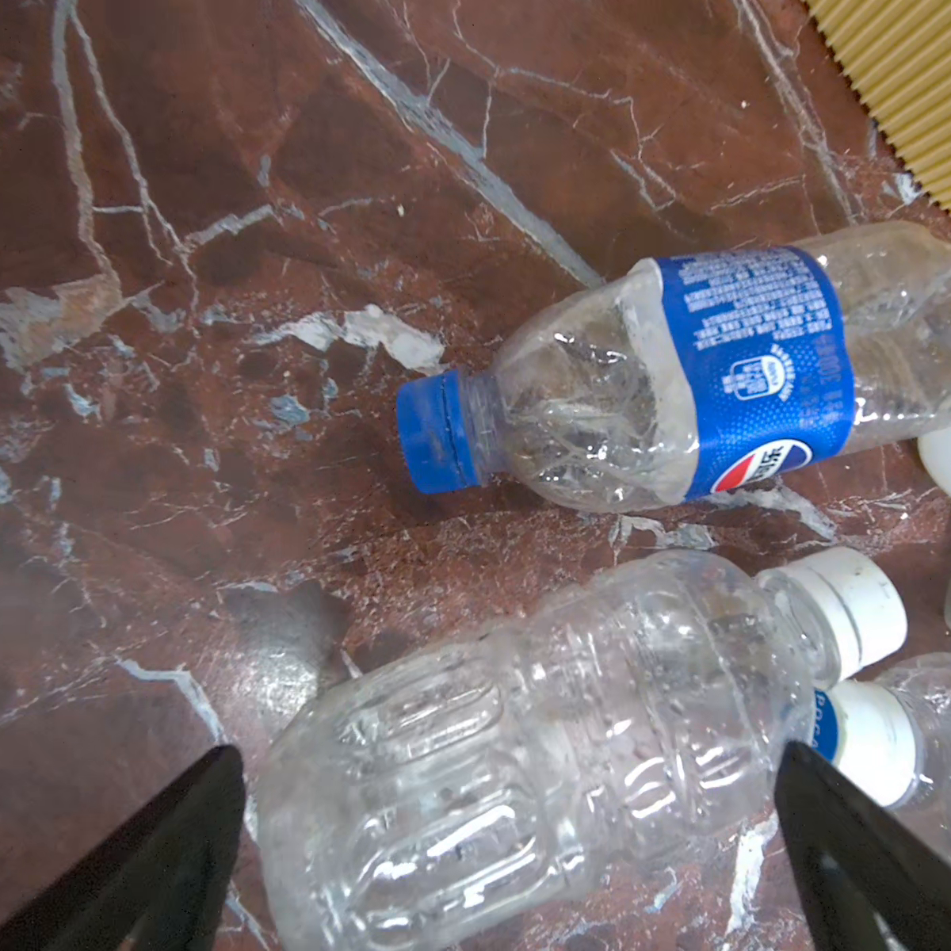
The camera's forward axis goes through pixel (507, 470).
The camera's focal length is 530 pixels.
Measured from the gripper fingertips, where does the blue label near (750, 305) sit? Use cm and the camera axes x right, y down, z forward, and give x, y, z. 6.2, -9.0, 3.9
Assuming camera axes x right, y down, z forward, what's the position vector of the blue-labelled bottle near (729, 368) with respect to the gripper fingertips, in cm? 5.5, -7.5, 3.6
